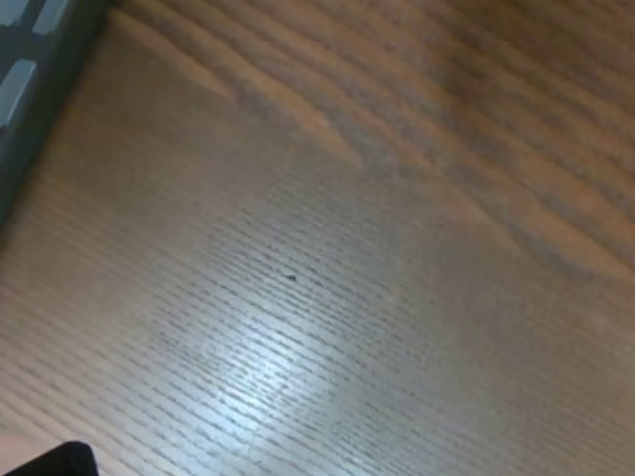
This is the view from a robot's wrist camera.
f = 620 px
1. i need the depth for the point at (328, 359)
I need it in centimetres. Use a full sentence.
The estimated depth of the point at (328, 359) from the camera is 26.6 centimetres.
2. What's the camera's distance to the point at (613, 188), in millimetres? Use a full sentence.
Looking through the camera, the point at (613, 188) is about 236 millimetres away.
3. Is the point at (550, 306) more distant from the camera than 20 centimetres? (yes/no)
yes
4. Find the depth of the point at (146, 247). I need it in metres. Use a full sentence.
The point at (146, 247) appears at a camera distance of 0.275 metres.
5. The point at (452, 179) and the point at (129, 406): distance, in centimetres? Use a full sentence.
The estimated distance from the point at (129, 406) to the point at (452, 179) is 17.5 centimetres.
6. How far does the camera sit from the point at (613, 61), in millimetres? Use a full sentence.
The point at (613, 61) lies at roughly 230 millimetres from the camera.
